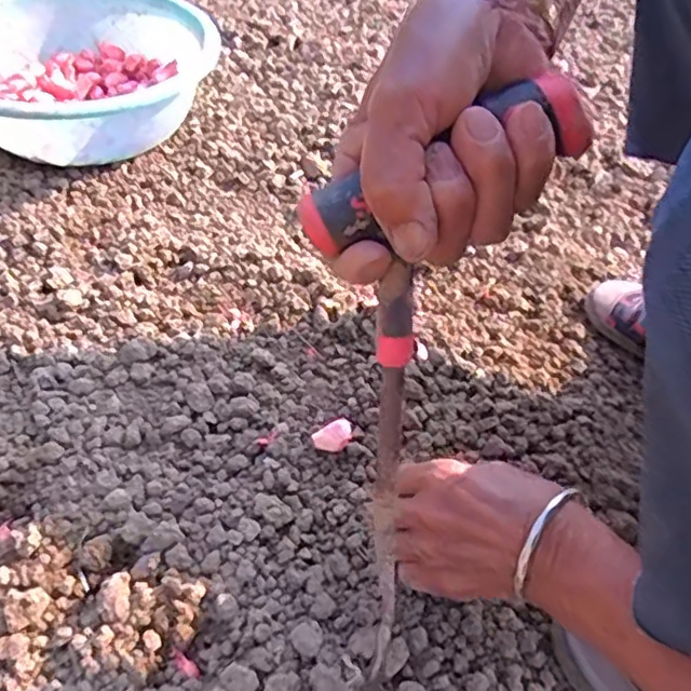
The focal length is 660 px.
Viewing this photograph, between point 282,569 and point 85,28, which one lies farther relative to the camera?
point 85,28

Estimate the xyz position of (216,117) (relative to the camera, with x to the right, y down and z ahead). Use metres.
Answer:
(-0.166, -0.293, 0.832)

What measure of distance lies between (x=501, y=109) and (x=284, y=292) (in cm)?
38.6

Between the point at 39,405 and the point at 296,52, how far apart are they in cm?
73.2

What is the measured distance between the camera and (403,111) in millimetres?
241

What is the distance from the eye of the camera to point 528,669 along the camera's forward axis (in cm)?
41.2

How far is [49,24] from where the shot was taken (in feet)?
2.708

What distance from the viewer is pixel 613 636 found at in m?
0.321

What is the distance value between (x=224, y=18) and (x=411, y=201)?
991 millimetres

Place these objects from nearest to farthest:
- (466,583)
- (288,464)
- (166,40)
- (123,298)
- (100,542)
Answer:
(466,583)
(100,542)
(288,464)
(123,298)
(166,40)

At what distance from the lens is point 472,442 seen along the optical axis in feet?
1.724

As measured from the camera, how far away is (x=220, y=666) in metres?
0.402

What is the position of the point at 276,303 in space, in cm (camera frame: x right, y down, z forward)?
(-6.4, -3.9, 60.8)

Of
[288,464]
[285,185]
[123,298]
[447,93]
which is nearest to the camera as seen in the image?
[447,93]

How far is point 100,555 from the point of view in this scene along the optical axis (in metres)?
0.422

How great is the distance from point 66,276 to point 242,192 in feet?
0.745

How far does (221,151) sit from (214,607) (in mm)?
543

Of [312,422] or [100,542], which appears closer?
[100,542]

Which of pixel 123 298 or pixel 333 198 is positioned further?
pixel 123 298

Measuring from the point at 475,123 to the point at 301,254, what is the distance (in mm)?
422

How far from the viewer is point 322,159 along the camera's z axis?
78.2cm

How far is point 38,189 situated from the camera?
2.317 ft

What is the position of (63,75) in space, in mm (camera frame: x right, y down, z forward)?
(-361, -346, 818)
